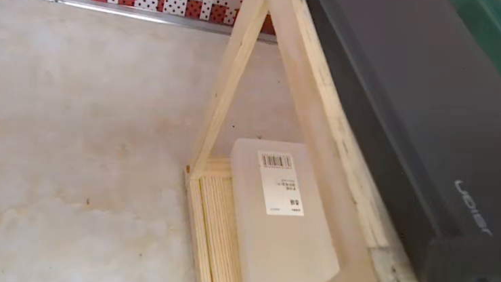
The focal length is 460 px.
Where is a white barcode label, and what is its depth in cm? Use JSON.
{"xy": [281, 186], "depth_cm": 37.4}
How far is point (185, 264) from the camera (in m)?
0.365
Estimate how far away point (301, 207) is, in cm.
36.9
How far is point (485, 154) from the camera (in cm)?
17.3
